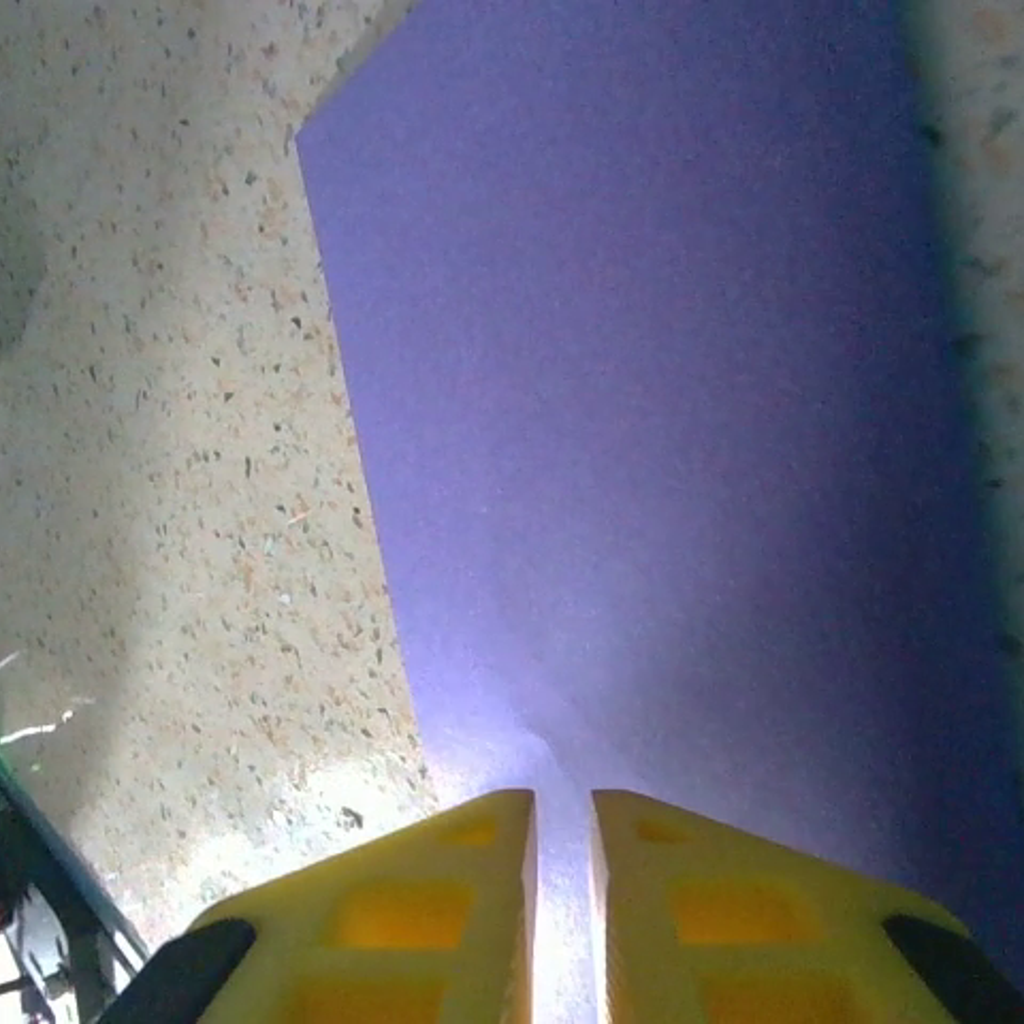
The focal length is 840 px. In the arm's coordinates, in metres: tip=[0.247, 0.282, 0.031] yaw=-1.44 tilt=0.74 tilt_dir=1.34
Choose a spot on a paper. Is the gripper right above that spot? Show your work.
Paper: at (675, 427)
Spot straight below the gripper: (666, 758)
Error right in the image ≈ 0.002 m
Error up in the image ≈ 0.043 m
Image right, in the arm's axes = (cos(yaw), sin(yaw)) = (cos(-1.44), sin(-1.44)) = (0.130, -0.991)
Image up, in the arm's axes = (-sin(yaw), cos(yaw)) = (0.991, 0.130)
Move = error right × image right + error up × image up = 0.002 × (0.130, -0.991) + 0.043 × (0.991, 0.130) = (0.043, 0.004) m
Target = tip + move = (0.247, 0.282) + (0.043, 0.004) = (0.290, 0.286) m
Length of the move = √(0.043² + 0.004²) = 0.043 m
Lined up (within 0.02 m)? 0.043 ≥ 0.02, so no
